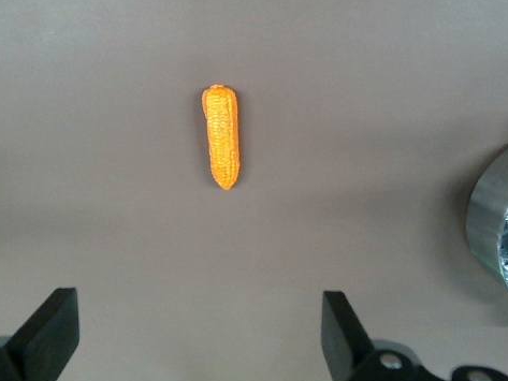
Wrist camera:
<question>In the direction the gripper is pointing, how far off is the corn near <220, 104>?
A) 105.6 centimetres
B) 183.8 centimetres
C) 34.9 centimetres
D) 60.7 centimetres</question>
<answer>C</answer>
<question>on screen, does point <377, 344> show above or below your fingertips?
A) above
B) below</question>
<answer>B</answer>
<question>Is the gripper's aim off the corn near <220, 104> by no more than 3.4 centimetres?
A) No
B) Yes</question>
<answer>A</answer>
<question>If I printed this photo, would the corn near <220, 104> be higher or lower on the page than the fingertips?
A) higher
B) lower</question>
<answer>A</answer>
